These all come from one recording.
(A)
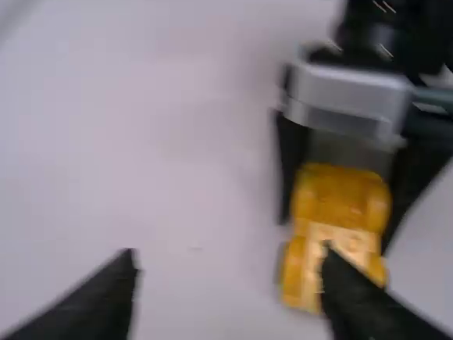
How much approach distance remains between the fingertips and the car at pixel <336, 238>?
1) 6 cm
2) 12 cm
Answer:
1
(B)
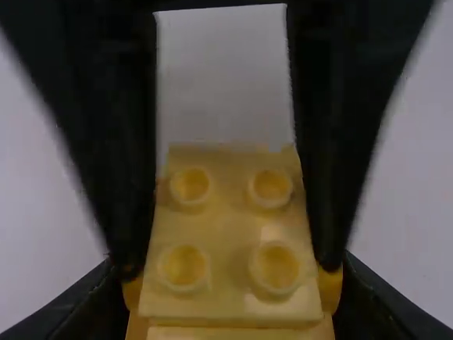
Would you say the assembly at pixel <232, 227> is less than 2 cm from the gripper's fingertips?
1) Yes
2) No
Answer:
2
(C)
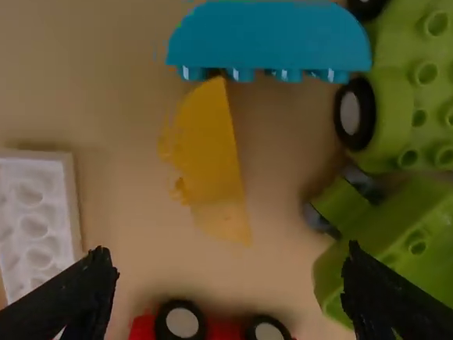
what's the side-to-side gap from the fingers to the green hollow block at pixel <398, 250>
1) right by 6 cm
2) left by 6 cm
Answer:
1
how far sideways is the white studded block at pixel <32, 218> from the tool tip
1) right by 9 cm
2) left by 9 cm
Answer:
2
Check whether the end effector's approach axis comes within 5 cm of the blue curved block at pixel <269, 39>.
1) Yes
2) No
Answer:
2
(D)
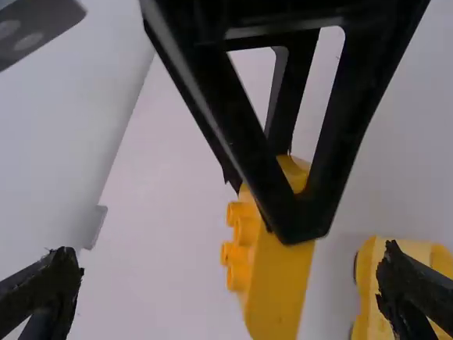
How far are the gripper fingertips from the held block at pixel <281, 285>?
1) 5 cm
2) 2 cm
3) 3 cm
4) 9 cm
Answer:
2
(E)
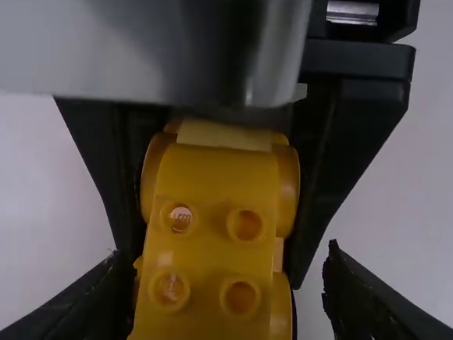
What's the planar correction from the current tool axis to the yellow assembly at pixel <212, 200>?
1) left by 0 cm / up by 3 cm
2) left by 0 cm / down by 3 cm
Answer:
1
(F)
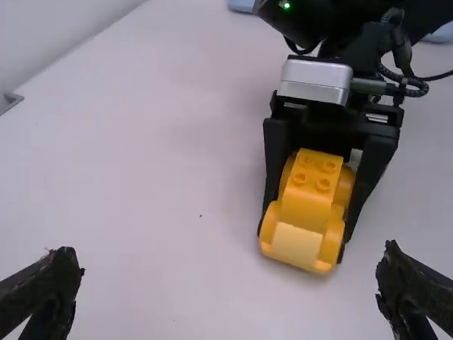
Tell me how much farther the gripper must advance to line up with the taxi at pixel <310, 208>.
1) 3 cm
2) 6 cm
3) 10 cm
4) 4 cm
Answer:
3
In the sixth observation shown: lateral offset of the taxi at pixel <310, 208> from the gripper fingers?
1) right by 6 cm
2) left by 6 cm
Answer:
1
